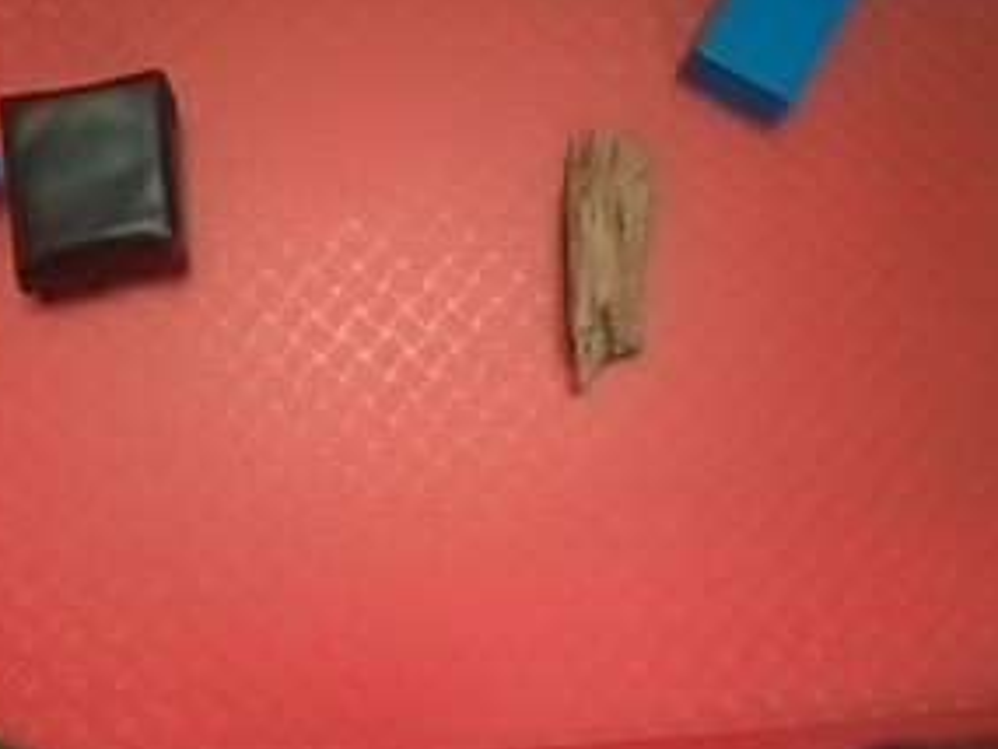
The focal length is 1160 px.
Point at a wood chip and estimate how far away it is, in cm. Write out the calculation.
Pixel: (604, 250)
Opposite edges: (607, 131), (607, 362)
Span in pixels = 362 − 131 = 231 px
Physical span ≈ 6.4 cm
Distance from the camera = focal length × physical span / span in pixels = 1160 × 6.4 / 231 = 32.1 cm
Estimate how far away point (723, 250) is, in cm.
31.8
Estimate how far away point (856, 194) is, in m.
0.32
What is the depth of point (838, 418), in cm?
31.4
